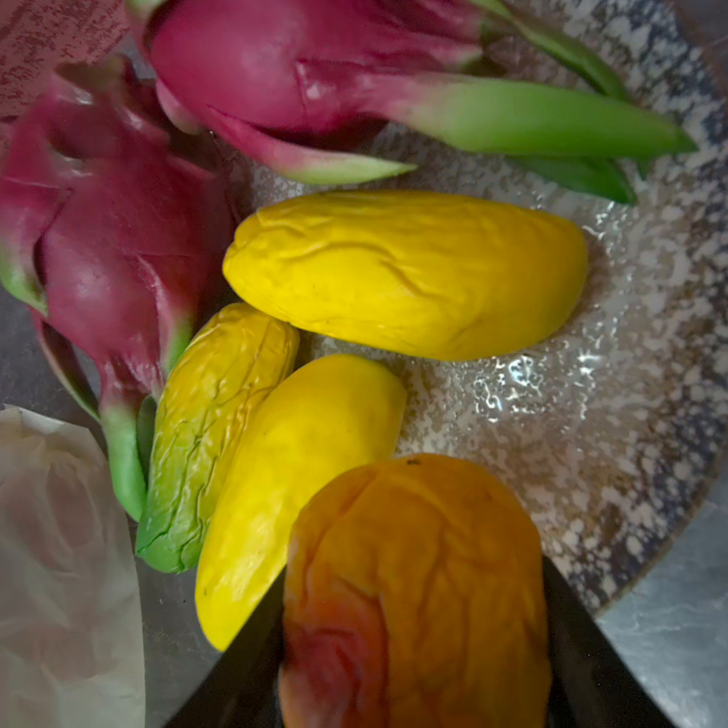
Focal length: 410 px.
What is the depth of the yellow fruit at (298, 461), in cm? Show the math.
Real span ≈ 9.7 cm
Opposite edges: (196, 581), (381, 365)
Span in pixels = √((381 - 196)² + (581 - 365)²) = 284 px
Depth = focal length × real span / span in pixels = 410 × 9.7 / 284 = 14.0 cm
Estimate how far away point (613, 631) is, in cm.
13.7
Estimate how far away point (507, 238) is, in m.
0.109
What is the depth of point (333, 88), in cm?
11.3
